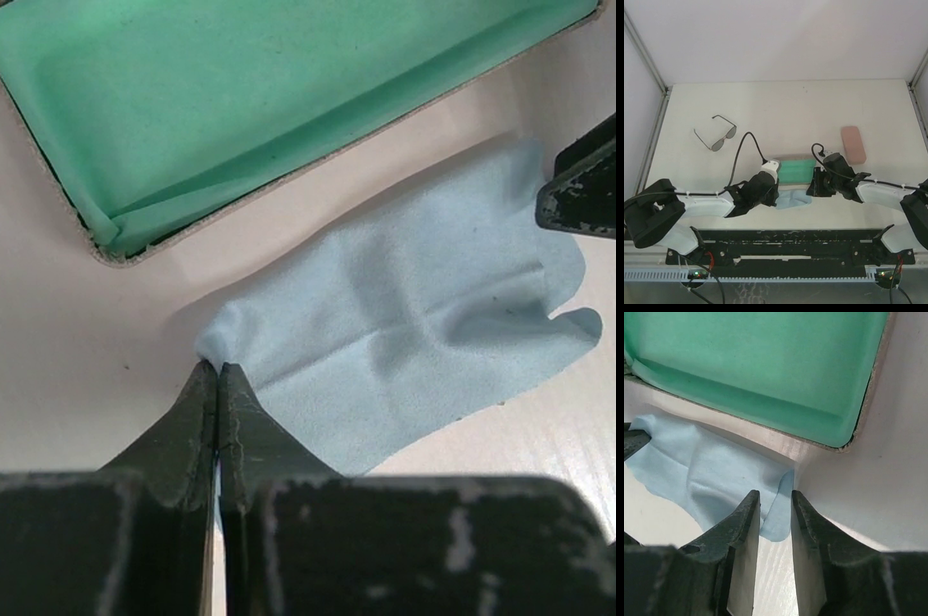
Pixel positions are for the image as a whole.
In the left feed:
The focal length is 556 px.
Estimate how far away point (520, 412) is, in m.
0.179
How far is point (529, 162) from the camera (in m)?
0.169
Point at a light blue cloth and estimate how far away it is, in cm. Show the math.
Location: (404, 328)
Edge pixels: (350, 215), (454, 420)
Size in pixels = √((454 - 350)² + (420 - 215)²) = 230 px
Real size ≈ 7.0 cm
Distance from the camera = focal length × real size / size in pixels = 556 × 7.0 / 230 = 16.9 cm
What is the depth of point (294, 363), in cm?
15.8
